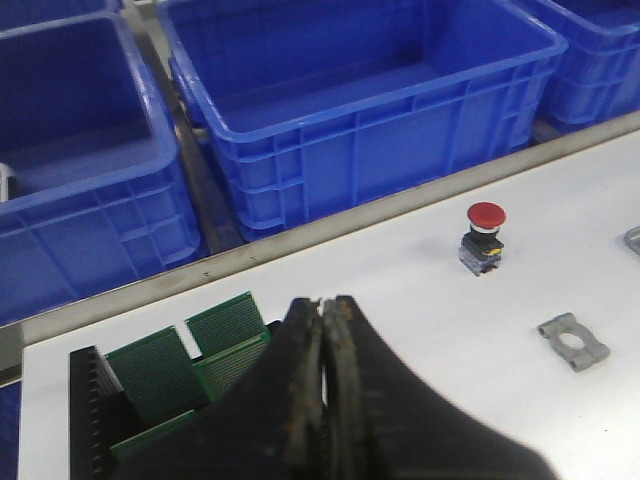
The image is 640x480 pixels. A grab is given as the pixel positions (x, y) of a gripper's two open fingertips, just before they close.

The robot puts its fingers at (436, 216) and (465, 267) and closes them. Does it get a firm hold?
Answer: No

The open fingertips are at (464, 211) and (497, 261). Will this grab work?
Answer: Yes

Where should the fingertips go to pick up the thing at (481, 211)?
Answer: [[455, 230], [512, 240]]

